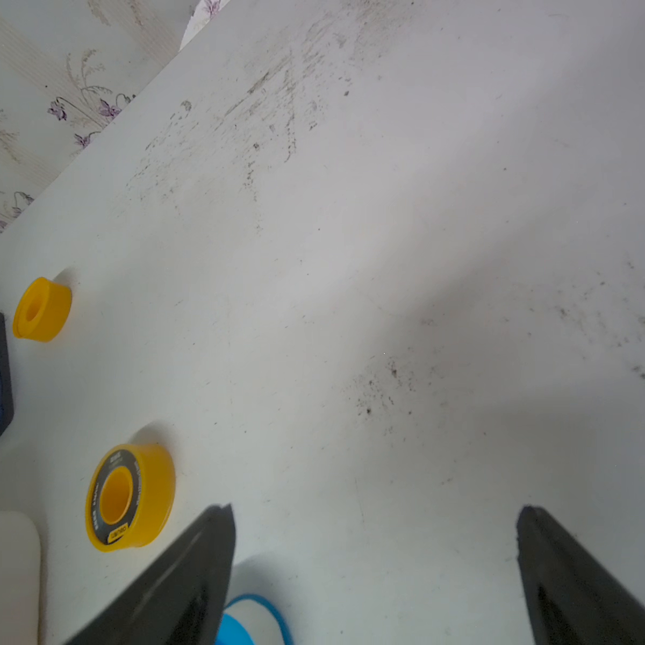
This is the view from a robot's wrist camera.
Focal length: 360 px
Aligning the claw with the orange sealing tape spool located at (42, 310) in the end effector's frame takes 29 centimetres left and 5 centimetres down.
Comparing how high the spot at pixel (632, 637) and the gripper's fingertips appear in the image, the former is lower.
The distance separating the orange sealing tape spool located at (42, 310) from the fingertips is 38 centimetres.
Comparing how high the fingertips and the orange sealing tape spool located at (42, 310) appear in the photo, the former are lower.
